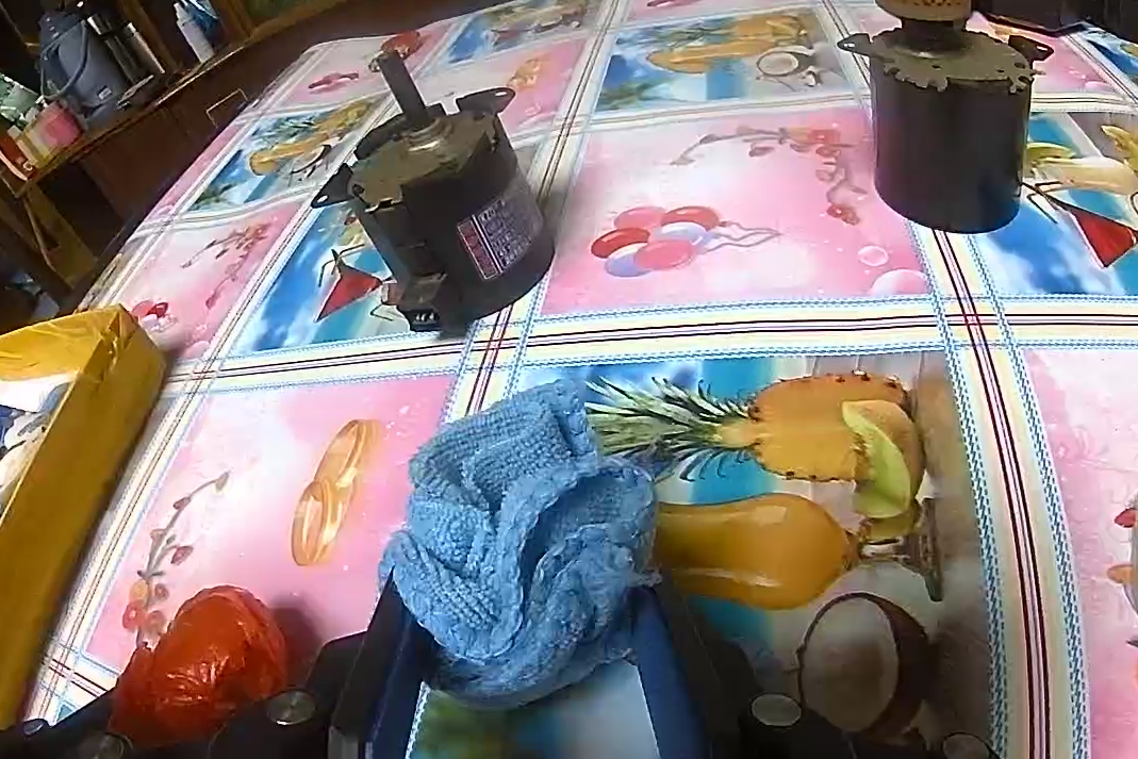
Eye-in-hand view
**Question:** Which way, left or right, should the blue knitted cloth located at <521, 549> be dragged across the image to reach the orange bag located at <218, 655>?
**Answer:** Left

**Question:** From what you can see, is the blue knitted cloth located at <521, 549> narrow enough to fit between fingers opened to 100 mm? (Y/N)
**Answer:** Y

